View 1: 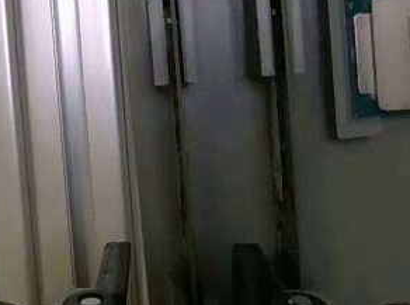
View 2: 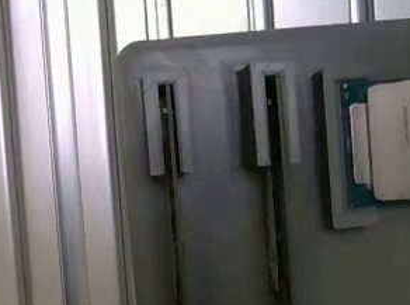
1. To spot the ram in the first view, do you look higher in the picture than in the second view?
Yes
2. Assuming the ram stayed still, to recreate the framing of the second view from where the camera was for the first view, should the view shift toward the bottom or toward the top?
Toward the top
